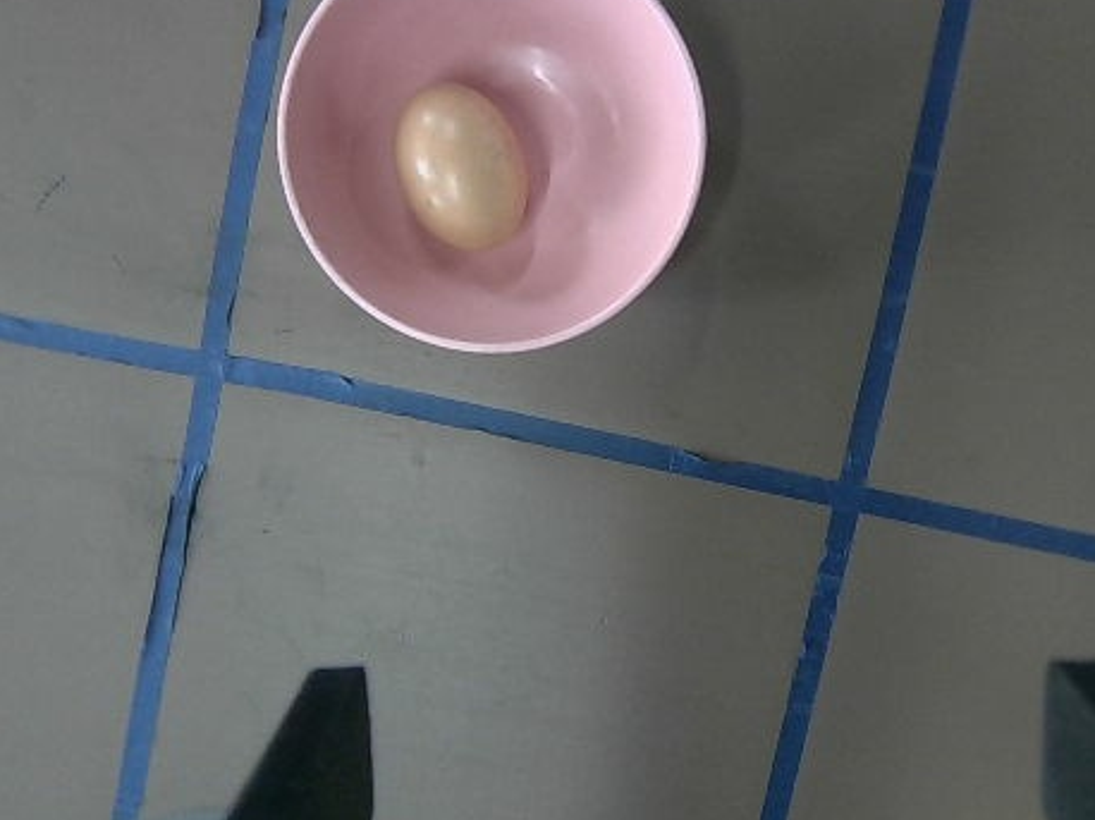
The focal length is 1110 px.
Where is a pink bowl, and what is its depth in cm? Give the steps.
Position in the image: (520, 13)
Edges: (278, 136), (704, 136)
Apparent size = 704 - 278 = 426 px
Physical size ≈ 13.4 cm
Depth = focal length * physical size / apparent size = 1110 * 13.4 / 426 = 34.9 cm
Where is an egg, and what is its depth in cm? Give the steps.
Position in the image: (460, 163)
Edges: (438, 87), (484, 248)
Apparent size = sqrt((484 - 438)^2 + (248 - 87)^2) = 167 px
Physical size ≈ 5.7 cm
Depth = focal length * physical size / apparent size = 1110 * 5.7 / 167 = 37.9 cm
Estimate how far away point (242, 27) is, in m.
0.400
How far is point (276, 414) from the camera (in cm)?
41.0
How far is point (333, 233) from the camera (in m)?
0.360
